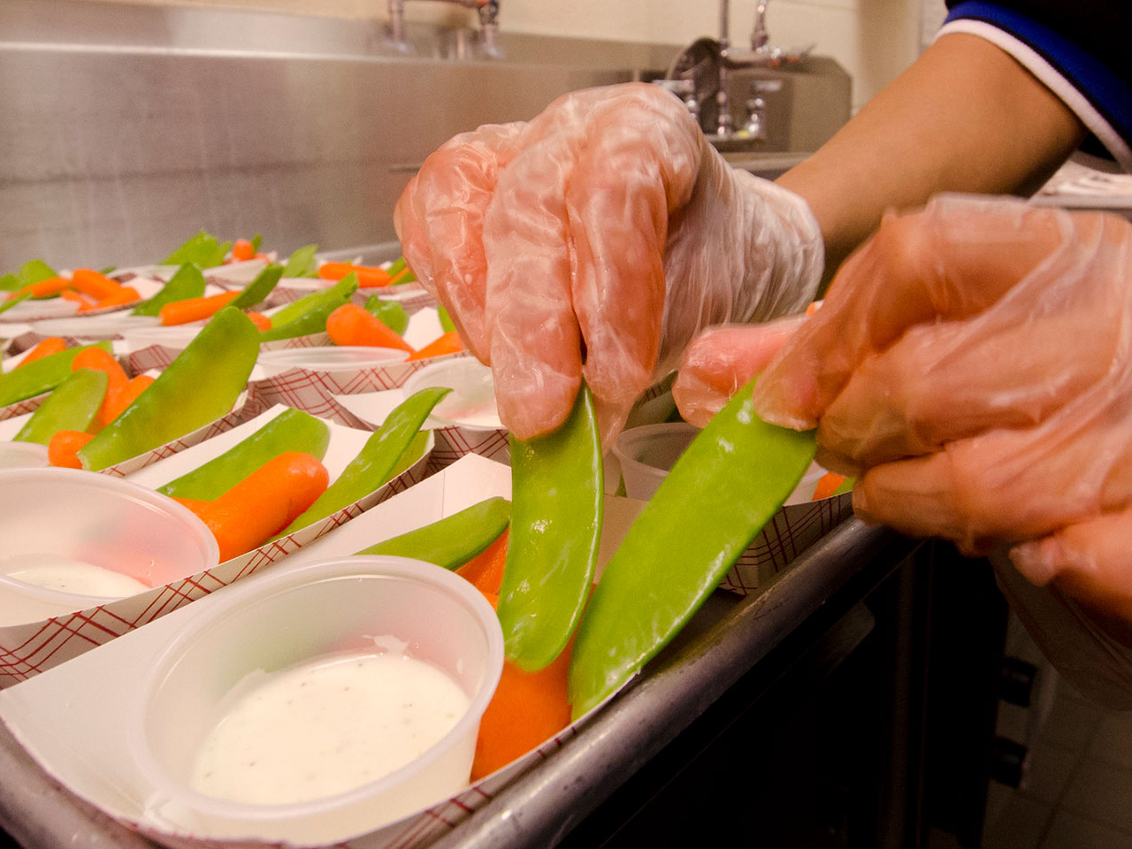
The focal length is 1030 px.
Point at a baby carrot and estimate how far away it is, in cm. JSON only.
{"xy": [263, 503], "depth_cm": 28.2}
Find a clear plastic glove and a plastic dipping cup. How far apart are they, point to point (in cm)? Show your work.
Clear plastic glove: pixel (599, 247), depth ≈ 26.9 cm
Plastic dipping cup: pixel (57, 533), depth ≈ 27.1 cm
Difference across the image ≈ 16.1 cm
Depth difference = 27.1 − 26.9 = 0.2 cm
Total distance = √(difference across the image² + depth difference²) = √(16.1² + 0.2²) = 16.1 cm
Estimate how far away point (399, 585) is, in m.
0.227
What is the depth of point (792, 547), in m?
0.262
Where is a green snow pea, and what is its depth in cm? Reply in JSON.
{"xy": [684, 546], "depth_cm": 22.9}
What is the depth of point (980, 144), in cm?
39.5
